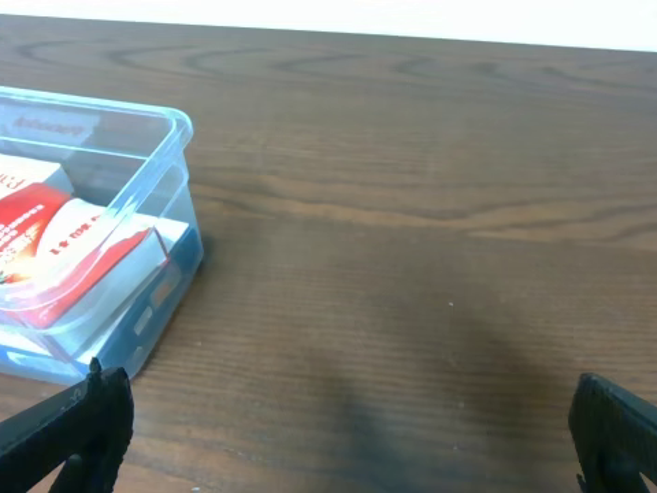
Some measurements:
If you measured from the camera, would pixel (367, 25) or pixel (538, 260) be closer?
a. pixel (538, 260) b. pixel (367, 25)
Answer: a. pixel (538, 260)
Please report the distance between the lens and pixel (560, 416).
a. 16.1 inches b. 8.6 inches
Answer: b. 8.6 inches
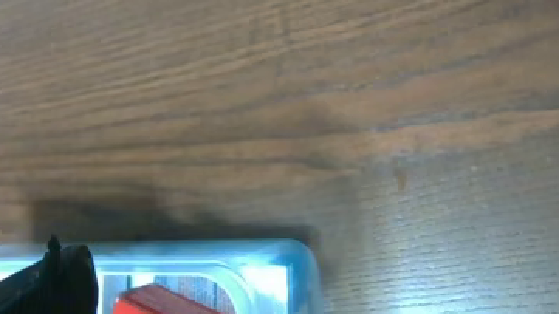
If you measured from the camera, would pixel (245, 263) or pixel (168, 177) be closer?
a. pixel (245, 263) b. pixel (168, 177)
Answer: a. pixel (245, 263)
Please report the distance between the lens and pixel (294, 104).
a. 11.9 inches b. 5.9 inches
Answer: a. 11.9 inches
